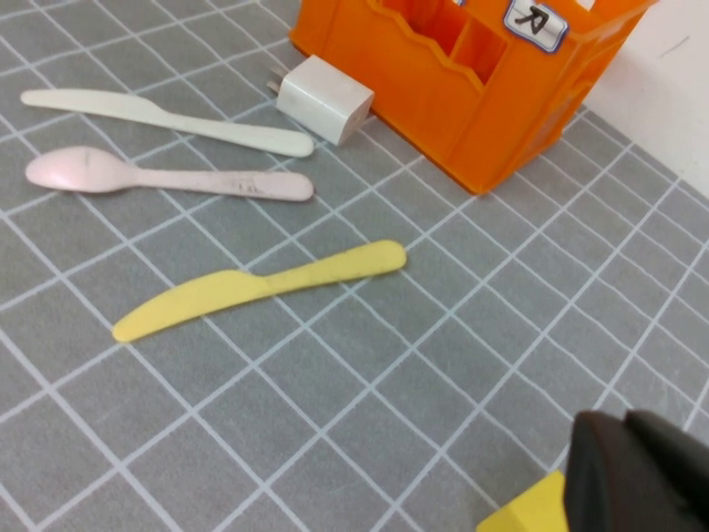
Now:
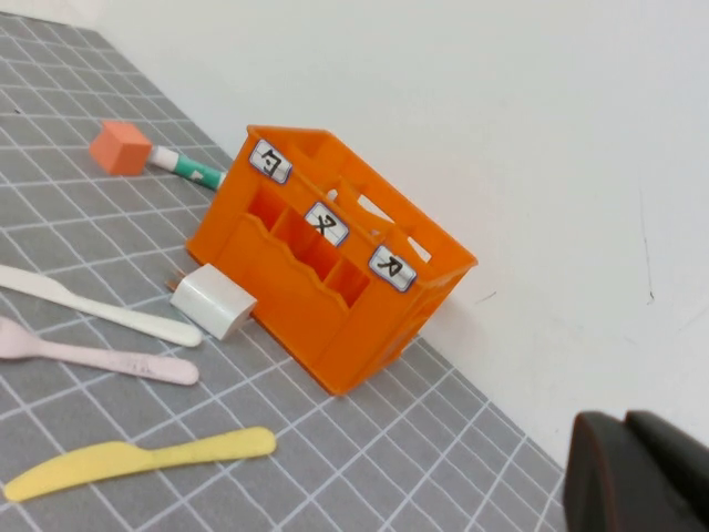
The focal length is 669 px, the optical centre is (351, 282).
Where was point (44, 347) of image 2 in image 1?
[141, 175]
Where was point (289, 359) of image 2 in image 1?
[420, 158]
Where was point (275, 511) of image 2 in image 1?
[409, 330]
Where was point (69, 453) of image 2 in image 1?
[177, 287]
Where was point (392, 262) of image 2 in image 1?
[535, 13]
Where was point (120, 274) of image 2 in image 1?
[218, 82]
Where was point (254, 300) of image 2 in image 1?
[370, 93]
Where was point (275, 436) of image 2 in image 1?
[406, 248]
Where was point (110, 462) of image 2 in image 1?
[221, 293]
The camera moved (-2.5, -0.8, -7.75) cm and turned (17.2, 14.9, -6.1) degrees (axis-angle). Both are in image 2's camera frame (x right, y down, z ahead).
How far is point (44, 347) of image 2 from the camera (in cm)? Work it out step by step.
Same point in image 1: (141, 175)
Lens distortion: small
Corrected for the turn = (141, 175) rotated by (-17.2, -14.9, 6.1) degrees = (-67, 343)
Disparity in x = -67 − 44 = -111 px
Pixels from centre = -67 − 351 = -418 px
Depth = (focal length × move right − pixels from centre × move ahead) / disparity = (669 × (-2.5) − (-418) × (-7.75)) / (-111) = (-1672.5 − 3239.5) / (-111) = -4912 / (-111) = 44.3 cm
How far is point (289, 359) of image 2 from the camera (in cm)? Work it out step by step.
Same point in image 1: (420, 158)
Lens distortion: small
Corrected for the turn = (420, 158) rotated by (-17.2, -14.9, 6.1) degrees = (246, 360)
Disparity in x = 246 − 289 = -43 px
Pixels from centre = 246 − 351 = -105 px
Depth = (focal length × move right − pixels from centre × move ahead) / disparity = (669 × (-2.5) − (-105) × (-7.75)) / (-43) = (-1672.5 − 813.75) / (-43) = -2486.25 / (-43) = 57.8 cm
